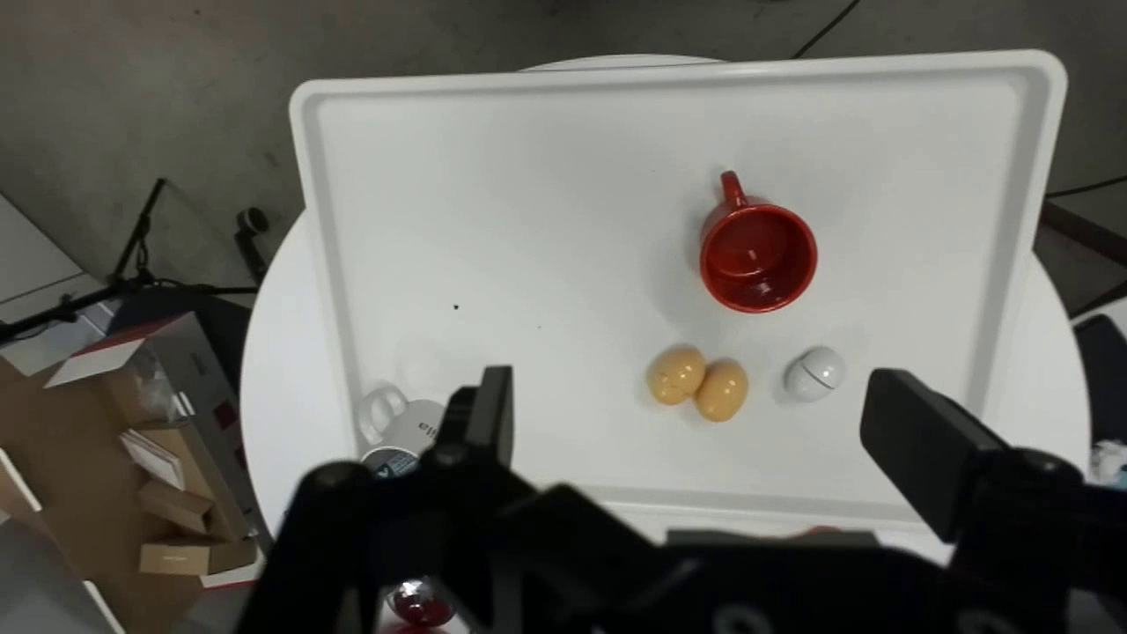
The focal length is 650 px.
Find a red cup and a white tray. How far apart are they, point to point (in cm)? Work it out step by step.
Red cup: pixel (757, 239), depth: about 58.7 cm
White tray: pixel (514, 190), depth: about 62.1 cm
Gap across the image: about 22.9 cm
Depth gap = 62.1 - 58.7 = 3.4 cm
Distance = sqrt(gap across the image^2 + depth gap^2) = sqrt(22.9^2 + 3.4^2) = 23.2 cm
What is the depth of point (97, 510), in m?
1.05
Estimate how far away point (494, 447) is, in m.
0.12
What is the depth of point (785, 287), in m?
0.55
